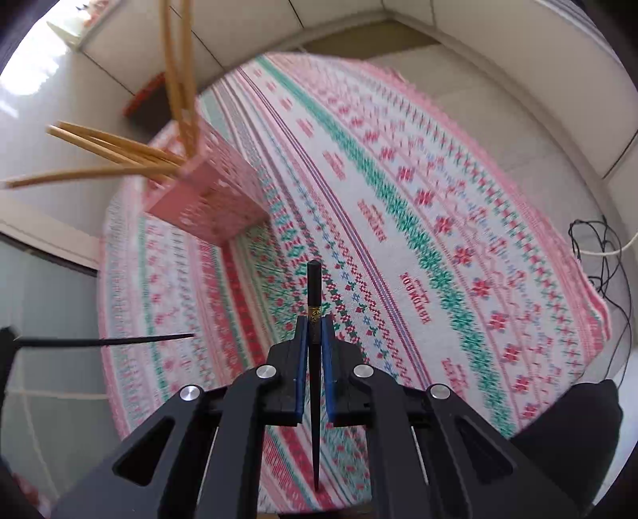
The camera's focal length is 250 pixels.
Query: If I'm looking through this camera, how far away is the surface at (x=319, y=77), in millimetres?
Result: 281 millimetres
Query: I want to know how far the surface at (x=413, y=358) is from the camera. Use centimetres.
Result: 15.8 centimetres
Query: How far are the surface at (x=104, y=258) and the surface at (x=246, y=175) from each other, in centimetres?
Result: 39.5 centimetres
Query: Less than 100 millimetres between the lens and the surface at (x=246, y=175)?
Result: No
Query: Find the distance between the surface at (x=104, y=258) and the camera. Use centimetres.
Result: 36.2 centimetres
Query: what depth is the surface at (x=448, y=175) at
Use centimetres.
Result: 18.2 centimetres
